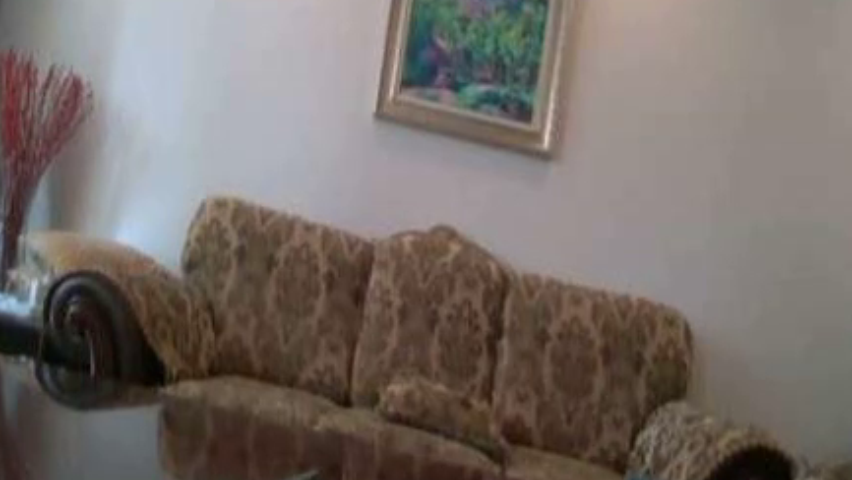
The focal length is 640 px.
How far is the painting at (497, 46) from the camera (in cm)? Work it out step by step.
Physical size ≈ 77.4 cm
Opposite edges: (390, 31), (561, 55)
Size in pixels = √((561 - 390)² + (55 - 31)²) = 173 px
Depth = focal length · physical size / size in pixels = 640 · 77.4 / 173 = 286.3 cm
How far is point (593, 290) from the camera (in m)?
2.586
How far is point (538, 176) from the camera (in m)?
2.867
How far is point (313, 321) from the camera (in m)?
2.506
